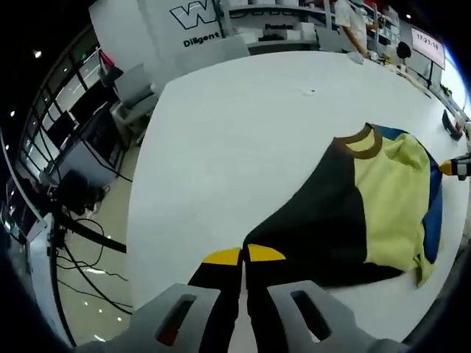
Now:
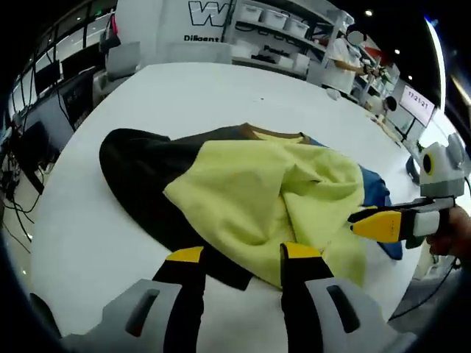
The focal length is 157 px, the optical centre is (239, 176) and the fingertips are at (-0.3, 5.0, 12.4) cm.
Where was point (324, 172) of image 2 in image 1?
[406, 160]
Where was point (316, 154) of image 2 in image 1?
[399, 147]
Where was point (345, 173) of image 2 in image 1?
[418, 154]
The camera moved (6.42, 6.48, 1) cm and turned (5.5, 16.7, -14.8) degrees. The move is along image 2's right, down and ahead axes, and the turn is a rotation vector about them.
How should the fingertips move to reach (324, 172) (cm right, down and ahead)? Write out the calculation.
Match in image 1: (406, 160)
Lens distortion: too large to triangulate
Estimated depth: about 20.8 cm
Right of the camera: about 12.6 cm
Down from the camera: about -0.6 cm
Offset = (right, down, depth) - fingertips = (12.6, -0.6, 20.8) - (-0.3, 5.0, 12.4) = (12.9, -5.6, 8.4) cm
Would closing now pinch that exact spot? no
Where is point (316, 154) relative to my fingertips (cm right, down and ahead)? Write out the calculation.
Match in image 1: (399, 147)
Lens distortion: too large to triangulate
Estimated depth: about 21.2 cm
Right of the camera: about 11.6 cm
Down from the camera: about -3.3 cm
Offset = (right, down, depth) - fingertips = (11.6, -3.3, 21.2) - (-0.3, 5.0, 12.4) = (11.9, -8.3, 8.8) cm
Would closing now pinch that exact spot? no
